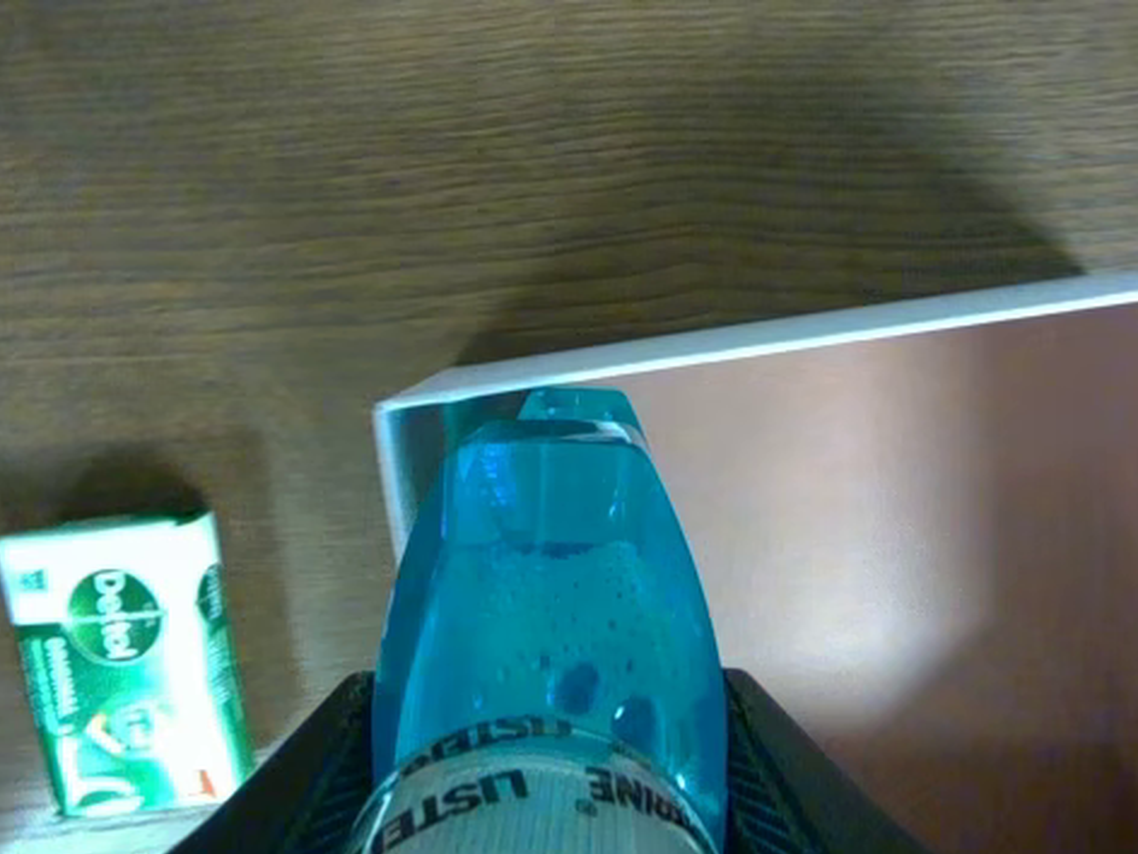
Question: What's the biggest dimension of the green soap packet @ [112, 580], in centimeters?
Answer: 8.7 centimeters

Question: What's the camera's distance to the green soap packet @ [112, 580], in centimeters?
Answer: 21.9 centimeters

